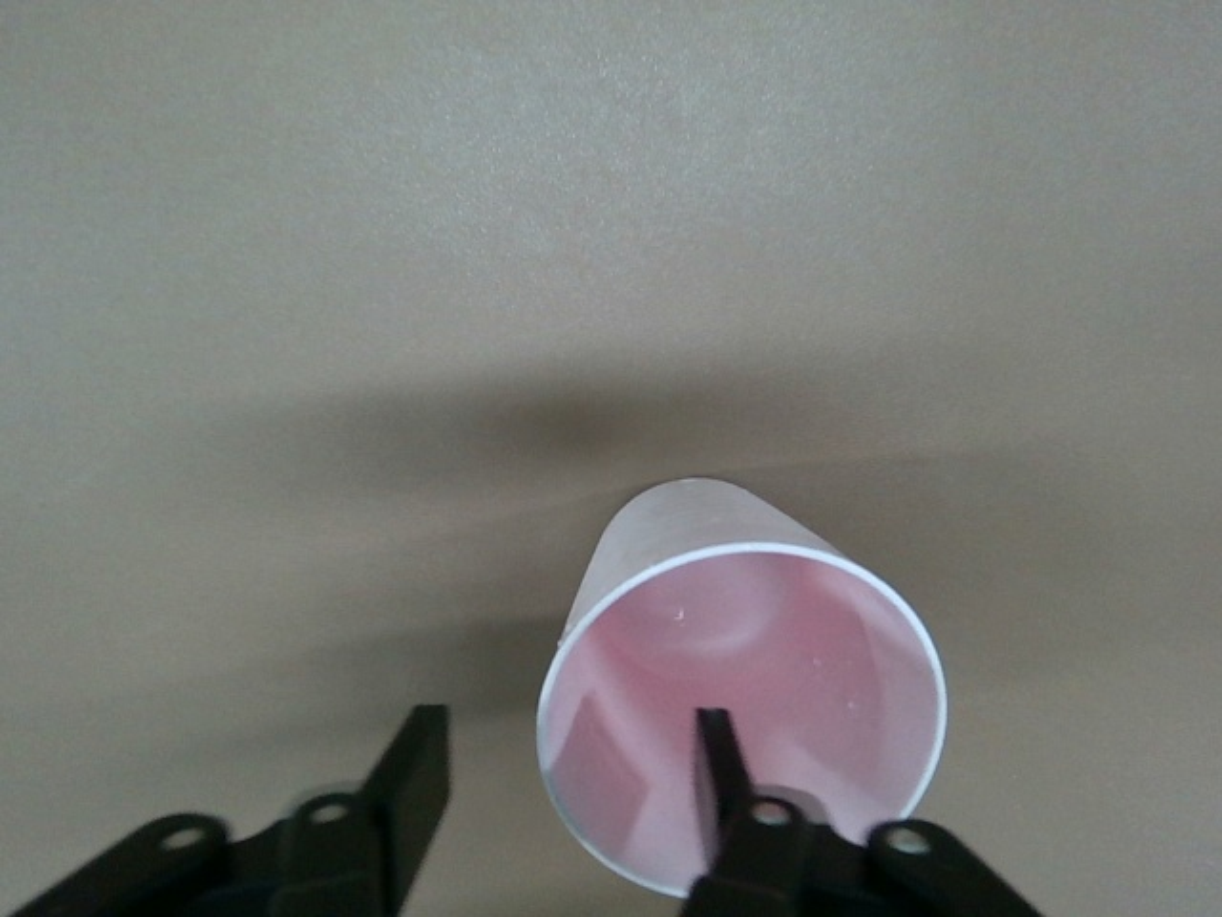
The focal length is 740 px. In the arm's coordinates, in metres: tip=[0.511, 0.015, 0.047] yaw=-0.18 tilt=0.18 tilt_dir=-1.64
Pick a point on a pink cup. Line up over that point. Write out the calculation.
Pink cup: pixel (715, 602)
Going straight down, the gripper lands at: (570, 746)
Error right in the image ≈ 0.040 m
Error up in the image ≈ 0.007 m
Image right, in the arm's axes = (cos(yaw), sin(yaw)) = (cos(-0.18), sin(-0.18)) = (0.984, -0.179)
Image up, in the arm's axes = (-sin(yaw), cos(yaw)) = (0.179, 0.984)
Move = error right × image right + error up × image up = 0.040 × (0.984, -0.179) + 0.007 × (0.179, 0.984) = (0.041, 0.000) m
Target = tip + move = (0.511, 0.015) + (0.041, 0.000) = (0.552, 0.015) m
Distance to move = √(0.041² + 0.000²) = 0.041 m
Lined up already (within 0.02 m)? 0.041 ≥ 0.02, so no
